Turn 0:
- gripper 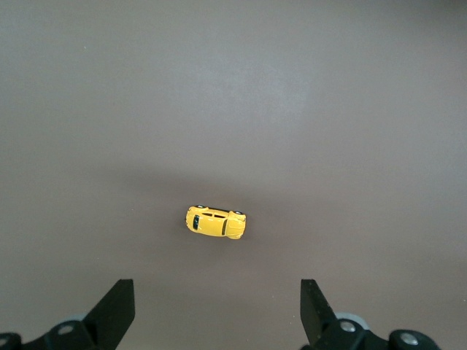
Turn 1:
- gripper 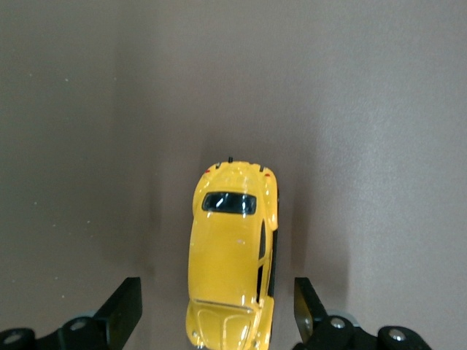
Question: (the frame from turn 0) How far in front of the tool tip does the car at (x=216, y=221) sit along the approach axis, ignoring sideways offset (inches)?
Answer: Around 12.4 inches forward.

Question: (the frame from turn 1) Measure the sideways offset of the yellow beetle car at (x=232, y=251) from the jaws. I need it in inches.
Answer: Looks like 0.3 inches right.

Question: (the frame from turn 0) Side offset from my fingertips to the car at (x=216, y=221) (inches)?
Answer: Roughly 0.9 inches left.

